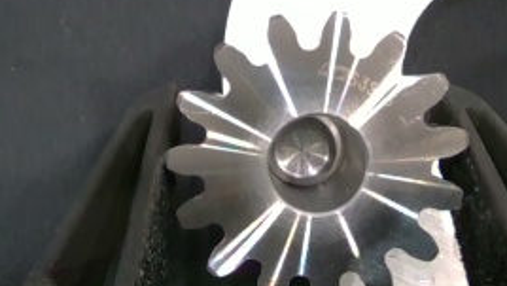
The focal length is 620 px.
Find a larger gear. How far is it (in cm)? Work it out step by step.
Pixel: (320, 150)
Edges: (300, 276), (338, 15)
Apparent size = √((338 - 300)² + (276 - 15)²) = 264 px
Physical size ≈ 4.3 cm
Depth = focal length · physical size / apparent size = 620 · 4.3 / 264 = 10.1 cm
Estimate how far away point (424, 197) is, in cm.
9.9
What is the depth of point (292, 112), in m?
0.101
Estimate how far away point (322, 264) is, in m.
0.099
